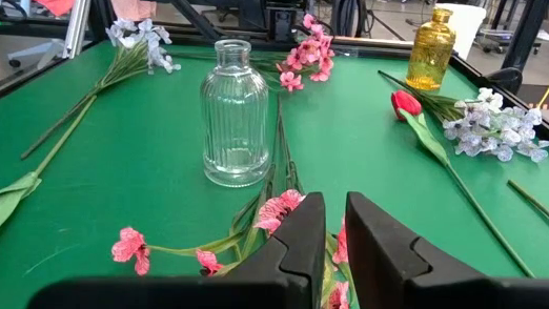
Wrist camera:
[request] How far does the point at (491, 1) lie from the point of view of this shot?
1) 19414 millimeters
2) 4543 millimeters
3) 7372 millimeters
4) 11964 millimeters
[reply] 2) 4543 millimeters
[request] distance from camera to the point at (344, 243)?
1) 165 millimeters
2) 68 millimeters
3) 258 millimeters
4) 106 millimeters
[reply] 3) 258 millimeters
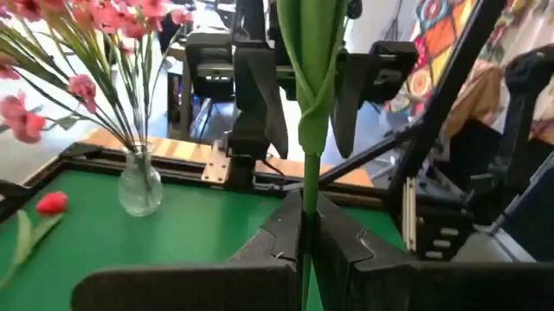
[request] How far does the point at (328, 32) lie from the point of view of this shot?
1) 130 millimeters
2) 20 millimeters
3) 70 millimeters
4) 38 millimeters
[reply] 3) 70 millimeters
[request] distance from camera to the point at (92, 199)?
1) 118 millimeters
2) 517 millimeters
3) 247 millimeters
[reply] 2) 517 millimeters
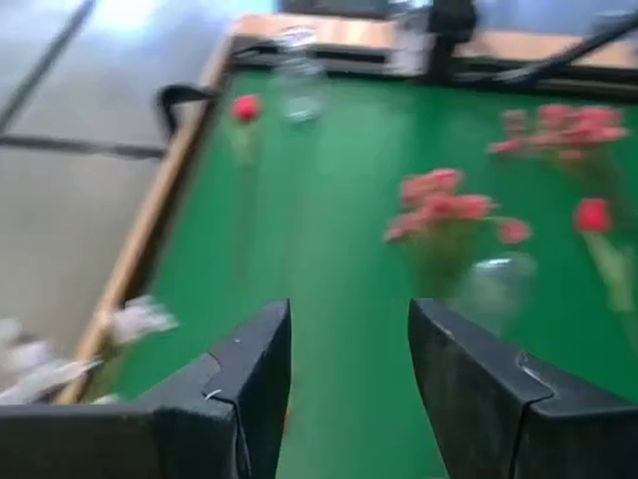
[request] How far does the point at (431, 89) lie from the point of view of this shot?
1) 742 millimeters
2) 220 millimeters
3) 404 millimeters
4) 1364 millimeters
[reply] 1) 742 millimeters
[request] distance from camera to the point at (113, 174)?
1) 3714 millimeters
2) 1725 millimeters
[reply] 2) 1725 millimeters
